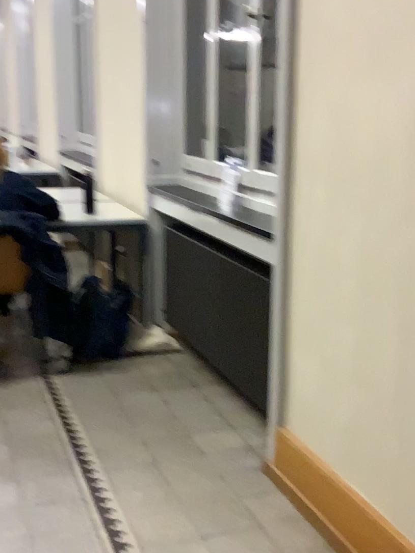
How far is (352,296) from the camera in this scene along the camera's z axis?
2311 mm

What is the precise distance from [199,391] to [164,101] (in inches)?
63.3

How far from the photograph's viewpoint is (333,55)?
2363 millimetres

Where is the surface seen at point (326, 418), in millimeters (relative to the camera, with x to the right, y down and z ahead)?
(371, 446, 2516)

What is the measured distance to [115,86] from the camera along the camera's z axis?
4873 mm

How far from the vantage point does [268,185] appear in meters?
3.20

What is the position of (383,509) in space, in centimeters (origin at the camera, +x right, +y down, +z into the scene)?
(49, 65, 221)

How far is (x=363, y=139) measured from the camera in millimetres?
2208

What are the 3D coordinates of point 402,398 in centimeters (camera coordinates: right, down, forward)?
(51, 32, 209)

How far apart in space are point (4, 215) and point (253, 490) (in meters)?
1.93

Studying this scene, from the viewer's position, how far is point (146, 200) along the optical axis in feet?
14.8

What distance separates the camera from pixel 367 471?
7.50ft

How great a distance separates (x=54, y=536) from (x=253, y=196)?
1518 millimetres

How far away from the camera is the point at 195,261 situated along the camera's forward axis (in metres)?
3.77

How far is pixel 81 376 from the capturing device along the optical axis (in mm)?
4102
